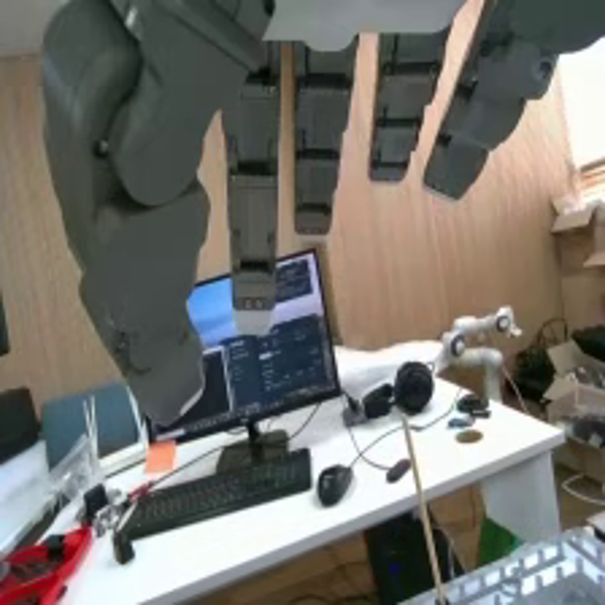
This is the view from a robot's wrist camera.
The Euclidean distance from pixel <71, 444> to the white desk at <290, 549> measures 2.21m.
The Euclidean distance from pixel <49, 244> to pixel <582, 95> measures 4.21m.
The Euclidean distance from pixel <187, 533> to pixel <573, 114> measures 3.77m.
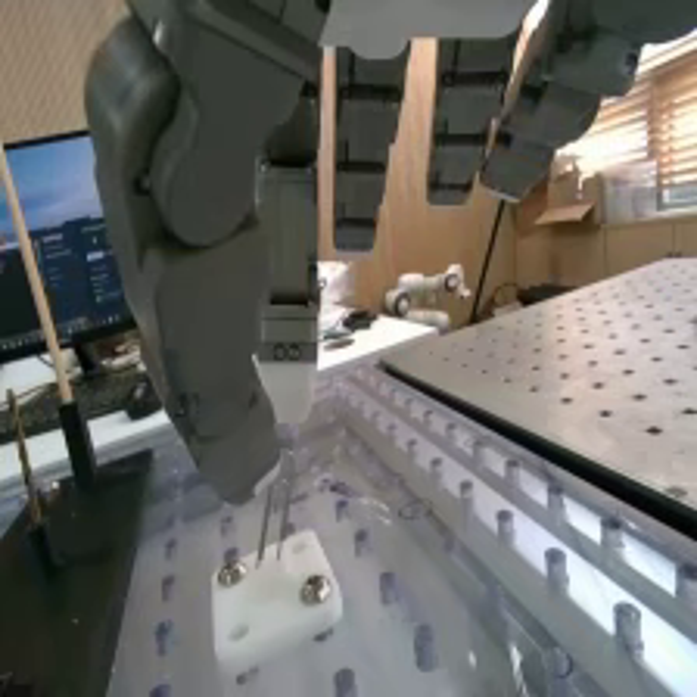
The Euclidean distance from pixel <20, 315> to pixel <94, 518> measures 0.84m.
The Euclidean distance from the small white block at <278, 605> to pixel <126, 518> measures 0.11m.
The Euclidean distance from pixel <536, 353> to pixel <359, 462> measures 0.17m.
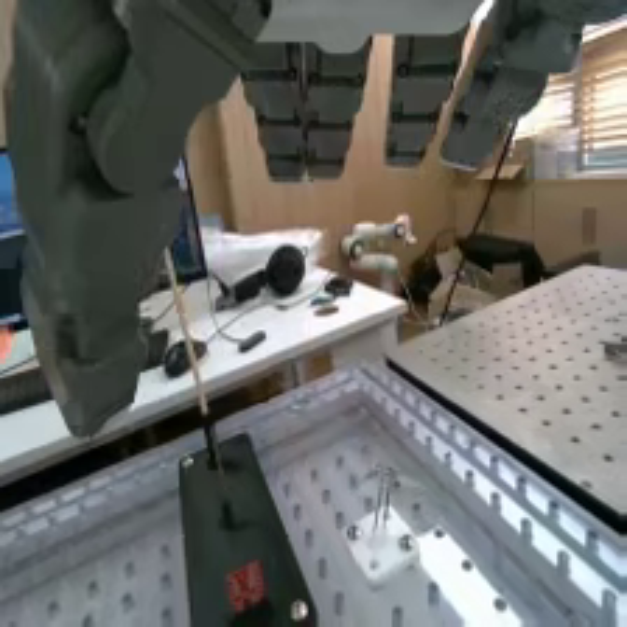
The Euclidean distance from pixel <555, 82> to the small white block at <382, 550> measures 3.22m.
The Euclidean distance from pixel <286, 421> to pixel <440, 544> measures 0.19m.
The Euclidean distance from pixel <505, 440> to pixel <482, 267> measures 2.70m.
